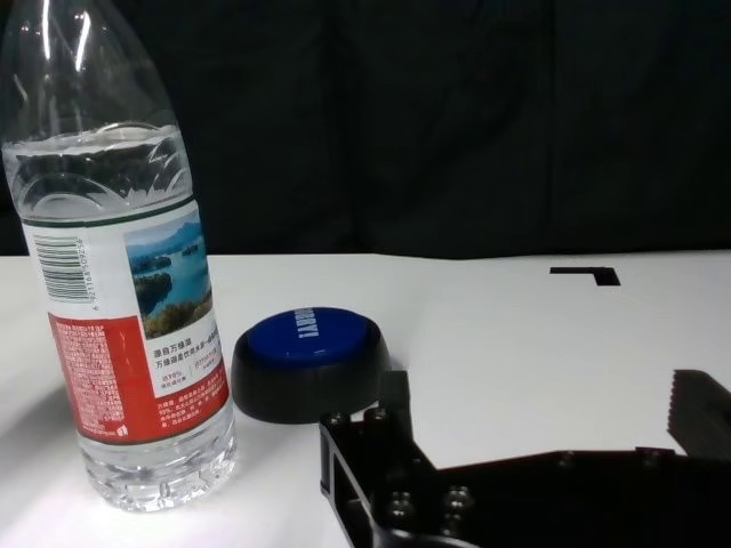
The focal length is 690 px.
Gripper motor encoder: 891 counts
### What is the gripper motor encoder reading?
891 counts

### The point at [284, 139] and the point at [3, 339]: which of them is farther from the lens?
point at [284, 139]

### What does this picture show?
A clear plastic bottle with a red and white label stands beside a blue-topped black push button on a white table, with a black gripper in the foreground and a dark curtain behind.

### How much more depth does the point at [260, 260] have than the point at [452, 371]? Report lengths in cm. Round it. Digits only.
23

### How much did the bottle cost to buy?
The photo can't tell me its price.

